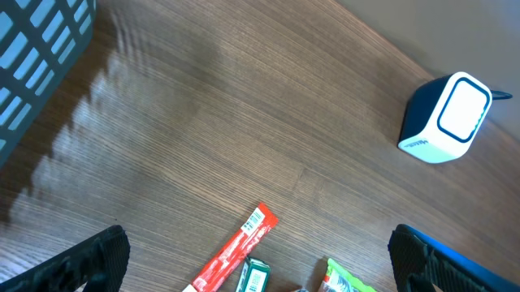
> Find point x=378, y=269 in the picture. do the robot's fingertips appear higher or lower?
higher
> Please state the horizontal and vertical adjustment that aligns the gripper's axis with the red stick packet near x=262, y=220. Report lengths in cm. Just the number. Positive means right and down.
(0.3, 15.8)
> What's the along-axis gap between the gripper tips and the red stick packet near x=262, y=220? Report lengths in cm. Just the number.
18.7
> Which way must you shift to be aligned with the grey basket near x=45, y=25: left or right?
left
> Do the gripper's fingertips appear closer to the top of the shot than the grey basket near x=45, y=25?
no
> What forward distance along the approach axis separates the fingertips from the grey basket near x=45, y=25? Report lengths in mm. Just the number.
148
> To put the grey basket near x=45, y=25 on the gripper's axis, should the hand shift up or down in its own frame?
up
